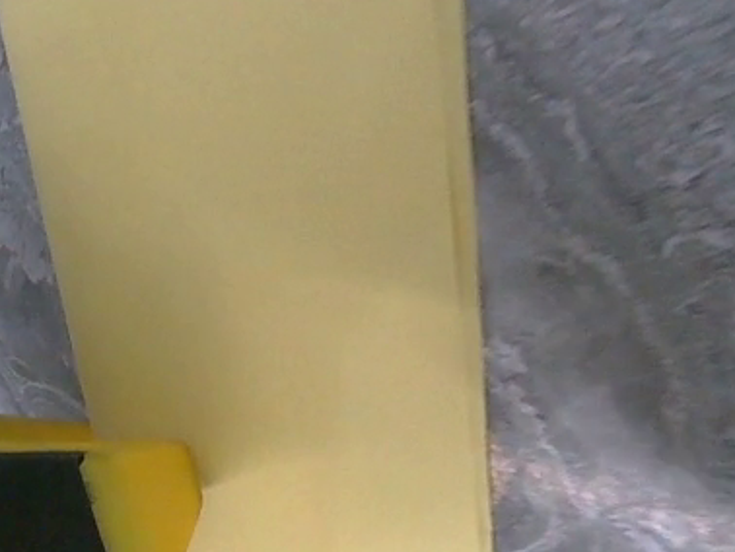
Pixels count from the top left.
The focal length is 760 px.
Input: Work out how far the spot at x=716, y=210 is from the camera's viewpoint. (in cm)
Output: 9.3 cm
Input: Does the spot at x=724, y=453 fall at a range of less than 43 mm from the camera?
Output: no
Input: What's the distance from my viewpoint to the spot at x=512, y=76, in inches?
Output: 4.1 in
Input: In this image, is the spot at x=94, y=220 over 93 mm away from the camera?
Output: yes
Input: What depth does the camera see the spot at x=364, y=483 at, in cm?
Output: 13.8 cm
